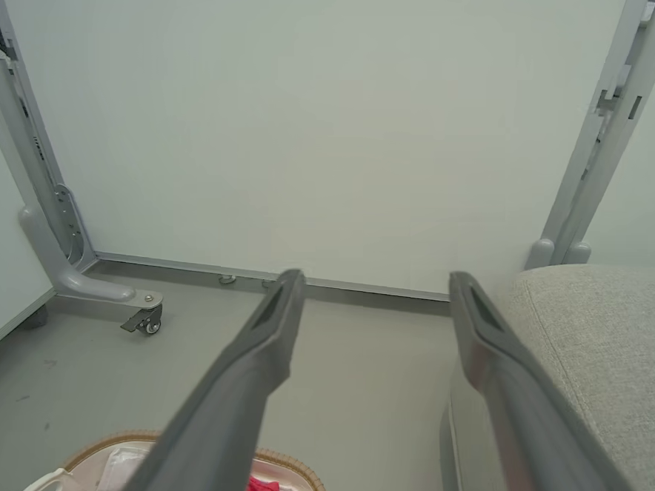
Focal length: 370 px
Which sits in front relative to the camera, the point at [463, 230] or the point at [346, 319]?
the point at [463, 230]
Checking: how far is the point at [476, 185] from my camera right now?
24.5 in
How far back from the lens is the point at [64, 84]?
26.4 in
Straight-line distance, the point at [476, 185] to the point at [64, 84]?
29.5 in
